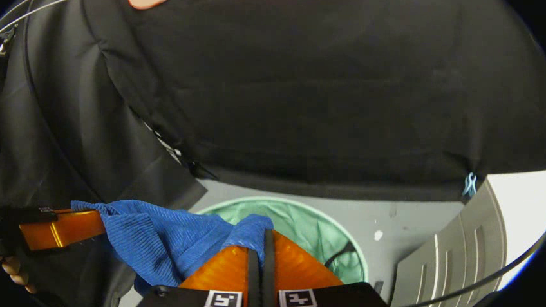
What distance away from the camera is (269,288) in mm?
75

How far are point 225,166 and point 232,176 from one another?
0.109 m

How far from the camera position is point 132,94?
0.793 meters

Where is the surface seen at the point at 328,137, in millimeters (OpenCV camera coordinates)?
(239, -78, 875)

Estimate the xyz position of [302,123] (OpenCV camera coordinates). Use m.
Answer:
(0.125, -0.141, 0.844)

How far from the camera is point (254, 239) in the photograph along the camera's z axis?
0.125 metres

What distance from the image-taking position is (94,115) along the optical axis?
2.024ft

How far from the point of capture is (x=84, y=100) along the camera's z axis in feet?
1.829

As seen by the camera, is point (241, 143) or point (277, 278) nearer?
point (277, 278)

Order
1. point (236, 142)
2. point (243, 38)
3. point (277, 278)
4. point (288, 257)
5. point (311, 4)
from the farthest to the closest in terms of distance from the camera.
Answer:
point (236, 142) > point (243, 38) > point (311, 4) > point (288, 257) > point (277, 278)

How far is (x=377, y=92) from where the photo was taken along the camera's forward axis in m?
0.670

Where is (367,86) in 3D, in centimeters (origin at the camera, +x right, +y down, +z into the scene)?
(34.8, -27.0, 66.1)

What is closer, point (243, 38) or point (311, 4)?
point (311, 4)

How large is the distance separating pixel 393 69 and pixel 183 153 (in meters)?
1.158

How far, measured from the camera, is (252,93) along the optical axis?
2.530 ft

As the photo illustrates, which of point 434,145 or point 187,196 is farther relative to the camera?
point 187,196

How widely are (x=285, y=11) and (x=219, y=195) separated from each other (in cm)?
125.3

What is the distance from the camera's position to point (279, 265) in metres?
0.098

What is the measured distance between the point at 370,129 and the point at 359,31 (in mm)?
447

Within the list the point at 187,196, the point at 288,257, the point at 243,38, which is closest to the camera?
the point at 288,257

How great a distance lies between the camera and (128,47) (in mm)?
627

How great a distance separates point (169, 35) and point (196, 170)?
3.169 feet

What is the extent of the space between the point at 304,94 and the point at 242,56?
0.277 m
